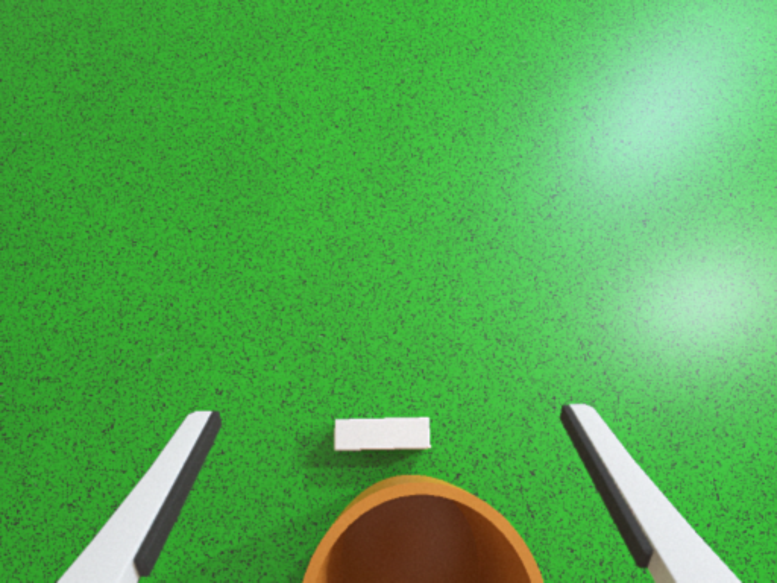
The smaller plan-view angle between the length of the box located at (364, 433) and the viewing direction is 87°.
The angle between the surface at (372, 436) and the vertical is 90°.
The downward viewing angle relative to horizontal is 71°.
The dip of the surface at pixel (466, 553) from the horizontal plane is 0°.
